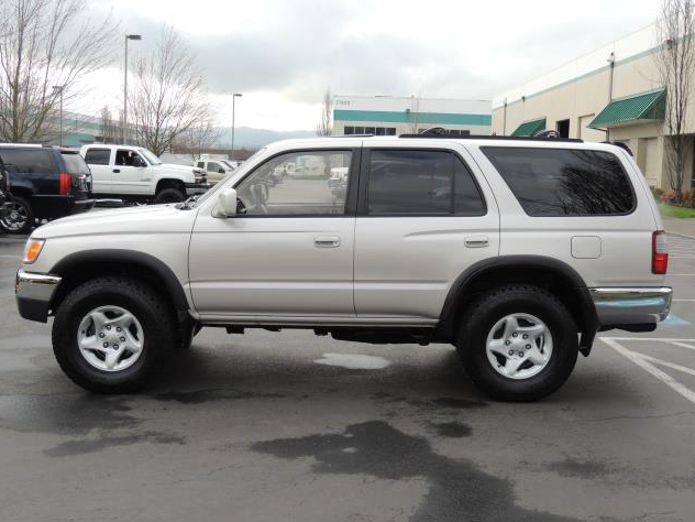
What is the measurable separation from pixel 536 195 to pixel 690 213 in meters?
23.3

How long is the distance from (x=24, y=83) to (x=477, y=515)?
23.6 m

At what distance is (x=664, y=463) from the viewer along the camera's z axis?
4460mm

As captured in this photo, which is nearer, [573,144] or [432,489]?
[432,489]

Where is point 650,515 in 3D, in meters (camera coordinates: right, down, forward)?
(1.49, 1.25, 3.76)

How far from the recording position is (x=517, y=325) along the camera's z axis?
5554 millimetres

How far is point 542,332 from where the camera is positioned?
5542 mm

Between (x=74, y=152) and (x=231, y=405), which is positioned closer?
(x=231, y=405)

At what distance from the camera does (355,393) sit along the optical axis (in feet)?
19.1

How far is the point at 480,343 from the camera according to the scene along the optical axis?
5.49 meters

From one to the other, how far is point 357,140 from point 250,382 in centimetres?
208

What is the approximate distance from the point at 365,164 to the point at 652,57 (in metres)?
29.5

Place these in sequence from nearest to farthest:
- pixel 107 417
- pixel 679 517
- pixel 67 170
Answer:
pixel 679 517 → pixel 107 417 → pixel 67 170

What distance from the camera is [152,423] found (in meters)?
5.06

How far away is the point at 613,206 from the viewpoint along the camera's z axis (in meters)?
5.56

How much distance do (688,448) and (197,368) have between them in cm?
383

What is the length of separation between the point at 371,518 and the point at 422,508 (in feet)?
0.93

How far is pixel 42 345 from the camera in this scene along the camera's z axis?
7.17 metres

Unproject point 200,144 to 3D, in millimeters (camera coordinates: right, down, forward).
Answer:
(-9846, -7782, 51315)

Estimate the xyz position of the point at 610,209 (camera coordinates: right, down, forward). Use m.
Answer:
(1.91, -0.37, 5.55)

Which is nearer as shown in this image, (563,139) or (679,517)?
(679,517)

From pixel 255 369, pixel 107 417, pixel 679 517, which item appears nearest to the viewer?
pixel 679 517

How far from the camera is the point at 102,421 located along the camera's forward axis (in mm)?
5082
